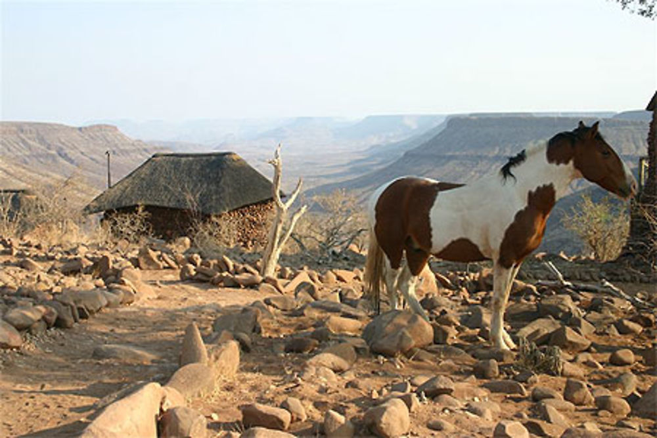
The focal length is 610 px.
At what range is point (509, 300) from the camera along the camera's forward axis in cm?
779

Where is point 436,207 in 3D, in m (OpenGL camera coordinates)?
(0.98, 0.10, -5.57)

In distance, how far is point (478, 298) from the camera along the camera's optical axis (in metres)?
8.20

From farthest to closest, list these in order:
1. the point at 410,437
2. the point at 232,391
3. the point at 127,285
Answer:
the point at 127,285 > the point at 232,391 > the point at 410,437

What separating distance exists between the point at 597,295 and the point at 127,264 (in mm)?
6809

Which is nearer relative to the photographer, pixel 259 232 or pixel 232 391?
pixel 232 391

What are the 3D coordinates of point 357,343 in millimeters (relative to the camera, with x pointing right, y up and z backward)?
(243, -1037, -5078)

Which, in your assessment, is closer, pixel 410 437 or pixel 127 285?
pixel 410 437

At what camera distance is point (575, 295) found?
775 cm

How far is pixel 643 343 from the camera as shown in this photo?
19.1 ft

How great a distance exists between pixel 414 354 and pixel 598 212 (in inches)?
383

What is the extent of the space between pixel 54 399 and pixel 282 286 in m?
5.11

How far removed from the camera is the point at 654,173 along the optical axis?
35.8ft

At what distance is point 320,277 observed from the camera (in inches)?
385

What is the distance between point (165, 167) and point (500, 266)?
1832 centimetres

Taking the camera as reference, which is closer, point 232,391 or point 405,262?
point 232,391

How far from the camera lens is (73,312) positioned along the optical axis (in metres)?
5.93

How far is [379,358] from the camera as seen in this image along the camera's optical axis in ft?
16.2

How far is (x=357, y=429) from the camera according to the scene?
339 cm

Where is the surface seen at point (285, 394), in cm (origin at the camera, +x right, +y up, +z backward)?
(-28, -114, -395)

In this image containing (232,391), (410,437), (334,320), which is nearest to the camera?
(410,437)

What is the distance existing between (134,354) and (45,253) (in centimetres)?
710

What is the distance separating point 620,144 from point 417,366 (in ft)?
253
